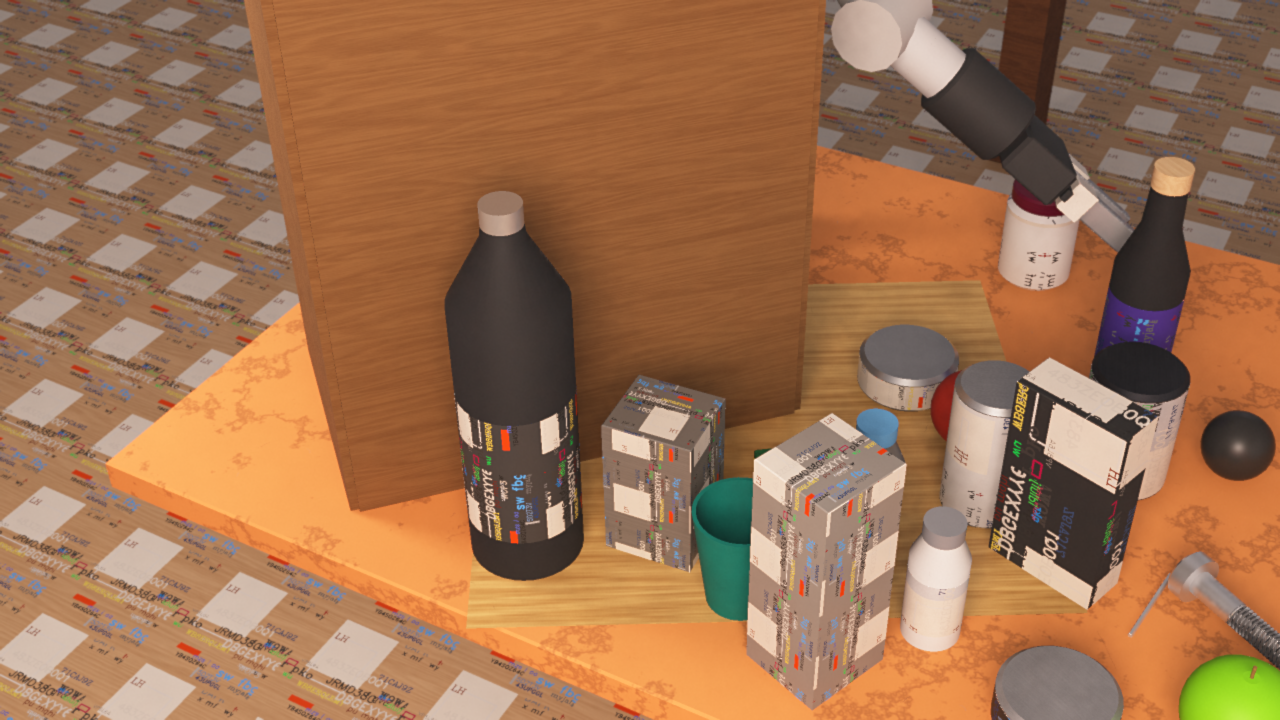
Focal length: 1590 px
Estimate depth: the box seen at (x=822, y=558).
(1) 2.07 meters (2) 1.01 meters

2

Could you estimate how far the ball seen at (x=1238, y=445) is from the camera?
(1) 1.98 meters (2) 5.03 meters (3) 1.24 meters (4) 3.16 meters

3

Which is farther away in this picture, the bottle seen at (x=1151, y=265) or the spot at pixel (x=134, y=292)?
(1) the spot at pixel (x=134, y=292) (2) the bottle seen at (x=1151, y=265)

1

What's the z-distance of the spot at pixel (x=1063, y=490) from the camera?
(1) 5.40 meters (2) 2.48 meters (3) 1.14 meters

3

